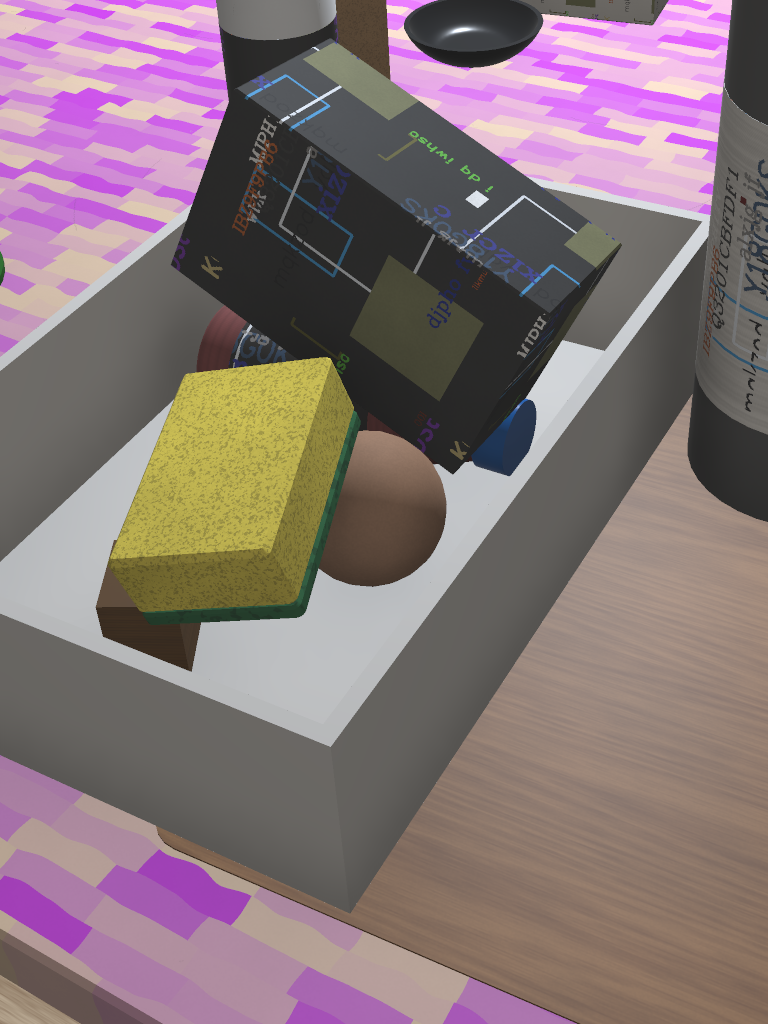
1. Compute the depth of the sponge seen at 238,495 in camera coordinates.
18.3 in.
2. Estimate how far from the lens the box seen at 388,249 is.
19.1 in.
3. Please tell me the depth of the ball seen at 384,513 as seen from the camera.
19.8 in.
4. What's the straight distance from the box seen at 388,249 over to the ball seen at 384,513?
3.5 in.
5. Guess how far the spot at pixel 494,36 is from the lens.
35.4 in.
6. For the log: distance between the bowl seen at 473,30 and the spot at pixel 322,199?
18.3 in.
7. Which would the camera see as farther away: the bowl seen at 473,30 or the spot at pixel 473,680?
The bowl seen at 473,30.
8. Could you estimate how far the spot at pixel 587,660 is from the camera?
20.1 in.
